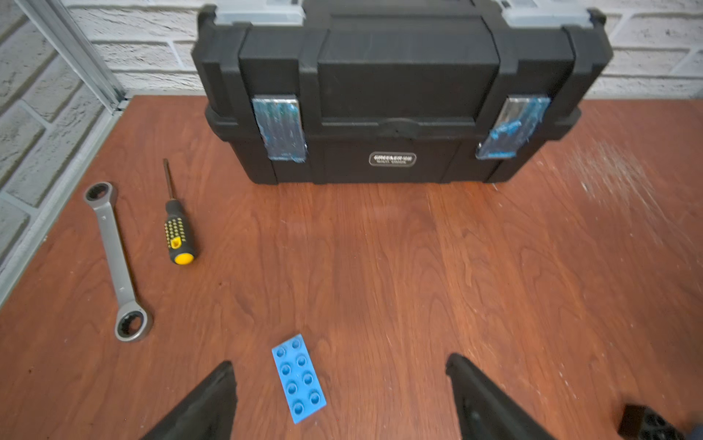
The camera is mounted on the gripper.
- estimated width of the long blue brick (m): 0.032
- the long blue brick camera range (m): 0.229
